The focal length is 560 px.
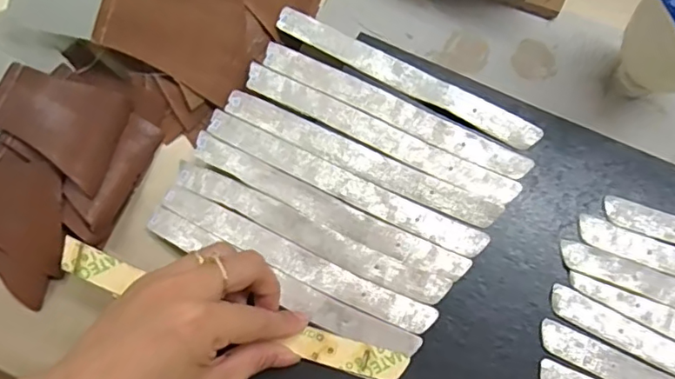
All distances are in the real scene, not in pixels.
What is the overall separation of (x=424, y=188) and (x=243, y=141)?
12.1cm

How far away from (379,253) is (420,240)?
0.027m

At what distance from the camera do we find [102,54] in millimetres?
395

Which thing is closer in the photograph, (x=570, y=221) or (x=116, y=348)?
(x=116, y=348)

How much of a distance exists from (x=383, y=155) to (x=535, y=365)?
0.517 feet

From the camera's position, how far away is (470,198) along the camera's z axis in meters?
0.352

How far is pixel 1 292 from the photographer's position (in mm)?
368

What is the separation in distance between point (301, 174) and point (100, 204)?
0.432 feet

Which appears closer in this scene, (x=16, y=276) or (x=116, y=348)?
(x=116, y=348)

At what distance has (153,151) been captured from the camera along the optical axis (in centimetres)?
39.2

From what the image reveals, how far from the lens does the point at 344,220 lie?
0.350 meters

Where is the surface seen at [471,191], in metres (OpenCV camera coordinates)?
(0.085, 0.001, 0.353)

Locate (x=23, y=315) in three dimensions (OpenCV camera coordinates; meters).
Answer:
(-0.200, 0.080, 0.365)

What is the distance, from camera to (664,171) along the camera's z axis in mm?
355

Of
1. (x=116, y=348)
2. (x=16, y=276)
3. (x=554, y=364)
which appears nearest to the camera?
(x=116, y=348)

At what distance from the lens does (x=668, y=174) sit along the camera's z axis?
0.355 meters

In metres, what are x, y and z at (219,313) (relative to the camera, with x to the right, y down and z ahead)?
(-0.057, 0.061, 0.276)

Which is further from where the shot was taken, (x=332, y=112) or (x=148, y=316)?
(x=332, y=112)

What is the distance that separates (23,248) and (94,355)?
0.442ft

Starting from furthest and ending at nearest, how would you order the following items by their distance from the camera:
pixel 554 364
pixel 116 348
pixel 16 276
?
1. pixel 16 276
2. pixel 554 364
3. pixel 116 348

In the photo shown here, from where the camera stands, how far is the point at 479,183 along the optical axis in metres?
0.354

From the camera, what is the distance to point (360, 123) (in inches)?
14.41

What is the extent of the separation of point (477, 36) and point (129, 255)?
0.285 meters
